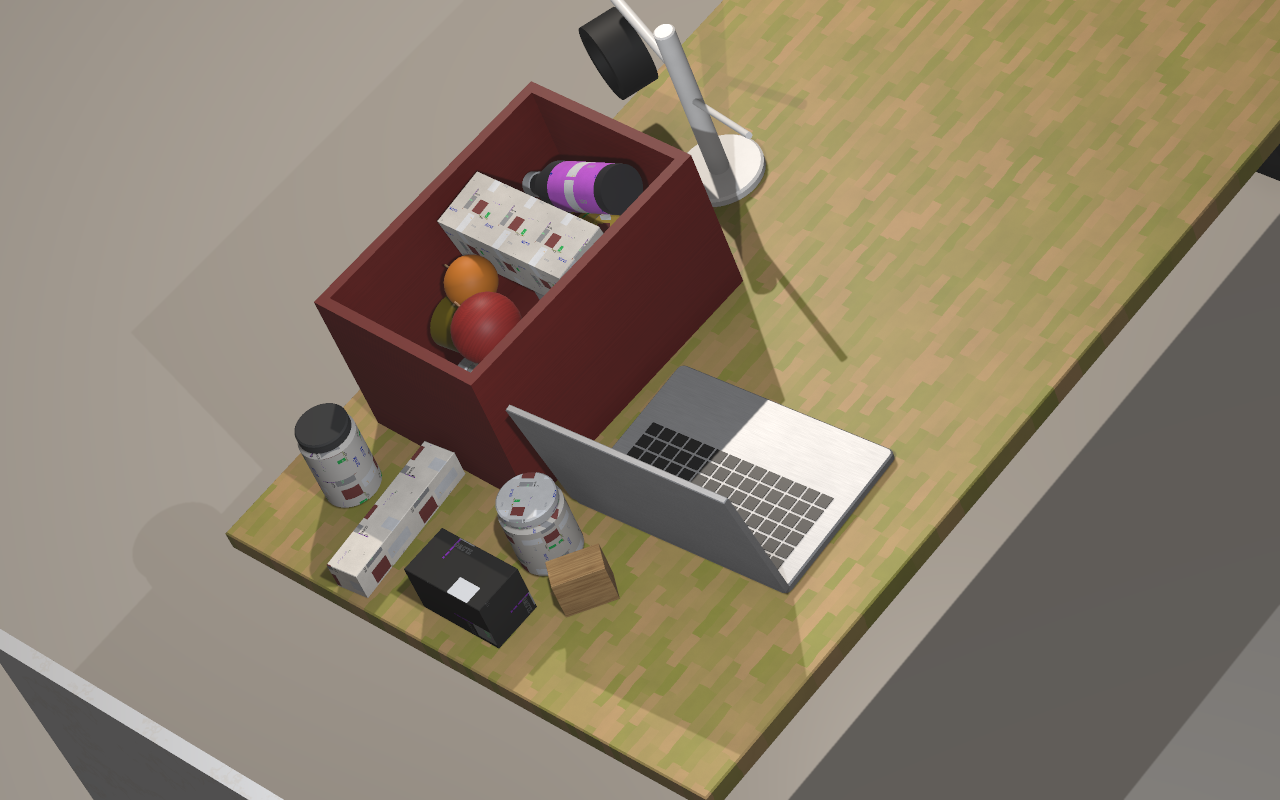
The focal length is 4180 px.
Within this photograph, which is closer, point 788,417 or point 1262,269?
point 788,417

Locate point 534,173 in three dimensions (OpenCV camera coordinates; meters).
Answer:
(-0.124, -0.265, 4.893)

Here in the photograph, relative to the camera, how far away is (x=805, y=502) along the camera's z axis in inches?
182.07

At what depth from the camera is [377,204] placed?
630.4cm

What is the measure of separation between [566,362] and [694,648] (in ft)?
1.228

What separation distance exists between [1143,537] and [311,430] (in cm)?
126.1

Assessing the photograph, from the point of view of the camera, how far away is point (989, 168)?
4884 mm

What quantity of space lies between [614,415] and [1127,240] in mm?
619

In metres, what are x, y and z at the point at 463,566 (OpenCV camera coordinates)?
(-0.196, 0.184, 4.630)

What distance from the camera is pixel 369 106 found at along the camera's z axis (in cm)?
644.9

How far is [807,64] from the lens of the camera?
508.4 centimetres

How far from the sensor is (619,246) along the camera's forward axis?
15.397ft

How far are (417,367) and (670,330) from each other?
32.2 centimetres

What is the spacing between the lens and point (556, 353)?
4683 millimetres

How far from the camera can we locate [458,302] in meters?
4.785

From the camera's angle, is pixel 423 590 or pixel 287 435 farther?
pixel 287 435

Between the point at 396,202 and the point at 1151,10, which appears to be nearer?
the point at 1151,10
